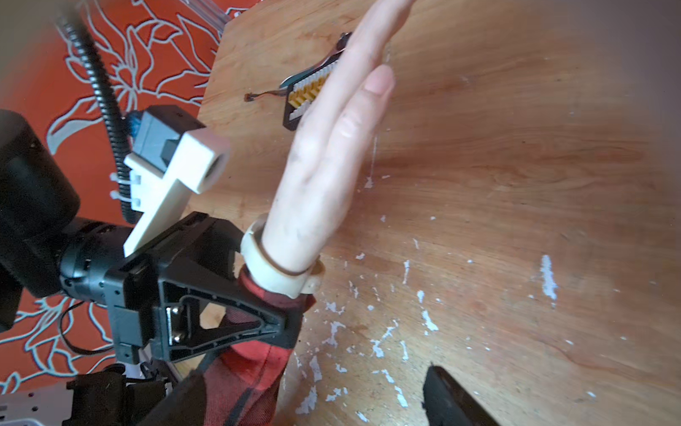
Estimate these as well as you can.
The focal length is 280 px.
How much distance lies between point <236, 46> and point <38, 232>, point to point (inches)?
~24.1 inches.
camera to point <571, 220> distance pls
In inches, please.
~8.4 inches.
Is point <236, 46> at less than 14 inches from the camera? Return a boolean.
False
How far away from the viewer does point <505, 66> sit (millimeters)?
~270 millimeters.
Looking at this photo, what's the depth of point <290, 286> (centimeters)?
~17.5 centimeters.
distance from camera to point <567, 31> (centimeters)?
~24.8 centimeters.
